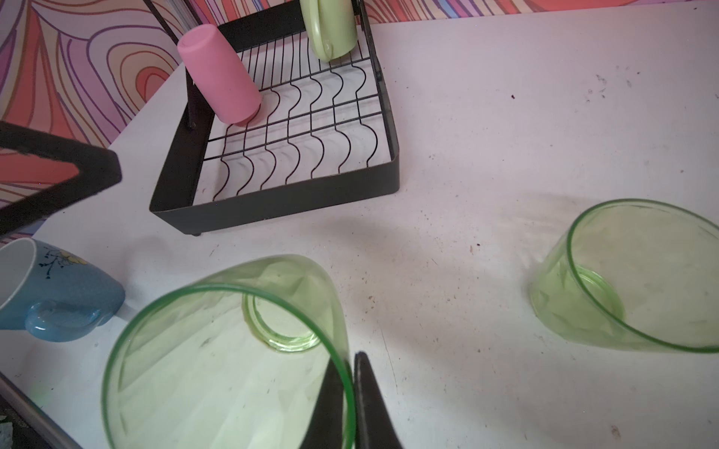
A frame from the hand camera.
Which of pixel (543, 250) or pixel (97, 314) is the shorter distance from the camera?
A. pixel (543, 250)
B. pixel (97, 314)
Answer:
A. pixel (543, 250)
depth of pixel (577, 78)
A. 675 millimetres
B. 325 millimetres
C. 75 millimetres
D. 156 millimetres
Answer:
B. 325 millimetres
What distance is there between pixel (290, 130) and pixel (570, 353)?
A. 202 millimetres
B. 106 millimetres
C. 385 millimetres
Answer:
C. 385 millimetres
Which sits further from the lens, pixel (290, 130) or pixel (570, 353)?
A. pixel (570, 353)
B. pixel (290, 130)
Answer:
B. pixel (290, 130)
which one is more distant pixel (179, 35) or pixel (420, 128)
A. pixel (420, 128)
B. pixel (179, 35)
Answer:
B. pixel (179, 35)
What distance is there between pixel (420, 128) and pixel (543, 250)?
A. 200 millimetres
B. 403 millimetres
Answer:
A. 200 millimetres
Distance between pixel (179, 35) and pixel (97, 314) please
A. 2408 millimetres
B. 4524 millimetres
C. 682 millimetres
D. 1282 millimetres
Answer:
C. 682 millimetres
